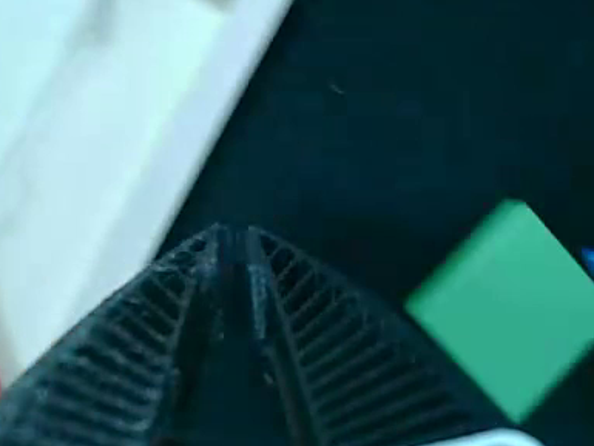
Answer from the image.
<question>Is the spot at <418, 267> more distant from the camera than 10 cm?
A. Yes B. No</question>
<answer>A. Yes</answer>
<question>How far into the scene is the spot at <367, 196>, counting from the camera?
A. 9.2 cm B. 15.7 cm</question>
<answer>B. 15.7 cm</answer>
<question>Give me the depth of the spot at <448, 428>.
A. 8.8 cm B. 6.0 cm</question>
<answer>A. 8.8 cm</answer>
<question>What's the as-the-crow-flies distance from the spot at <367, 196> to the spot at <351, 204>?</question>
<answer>0.4 cm</answer>
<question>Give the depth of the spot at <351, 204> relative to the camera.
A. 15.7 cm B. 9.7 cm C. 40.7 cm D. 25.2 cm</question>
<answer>A. 15.7 cm</answer>
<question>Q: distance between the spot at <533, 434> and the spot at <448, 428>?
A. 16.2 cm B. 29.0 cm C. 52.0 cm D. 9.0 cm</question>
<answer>D. 9.0 cm</answer>
